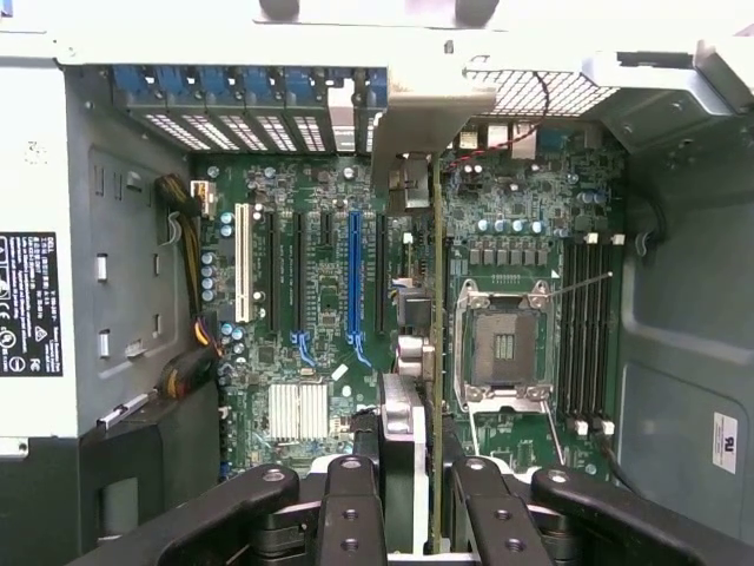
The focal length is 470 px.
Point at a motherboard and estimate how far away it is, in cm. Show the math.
Pixel: (315, 271)
Opposite edges: (202, 305), (617, 303)
Size in the image = √((617 - 202)² + (305 - 303)²) = 415 px
Real size ≈ 31.9 cm
Depth = focal length · real size / size in the image = 470 · 31.9 / 415 = 36.1 cm
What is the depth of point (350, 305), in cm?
35.0
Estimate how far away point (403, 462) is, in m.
0.120
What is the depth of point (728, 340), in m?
0.255
